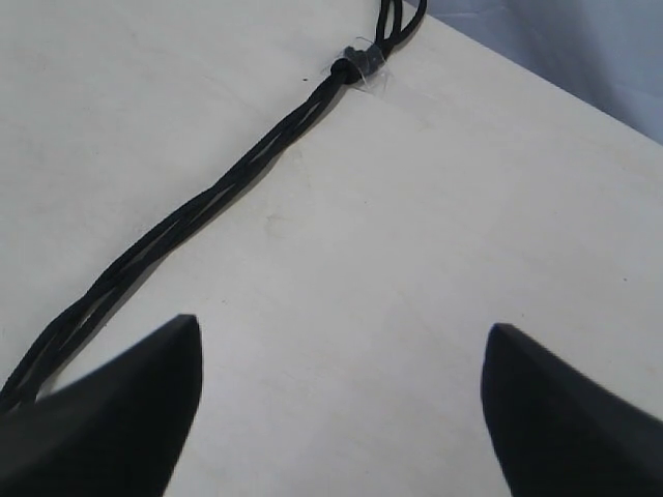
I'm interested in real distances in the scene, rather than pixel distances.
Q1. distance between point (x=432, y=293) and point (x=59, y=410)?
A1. 30.7cm.

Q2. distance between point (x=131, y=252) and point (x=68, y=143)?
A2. 10.6cm.

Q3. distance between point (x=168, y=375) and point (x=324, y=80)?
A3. 36.5cm.

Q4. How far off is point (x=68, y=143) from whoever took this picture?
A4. 37.7cm.

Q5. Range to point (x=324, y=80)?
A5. 42.9cm.

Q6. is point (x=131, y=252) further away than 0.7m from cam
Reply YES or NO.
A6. NO.

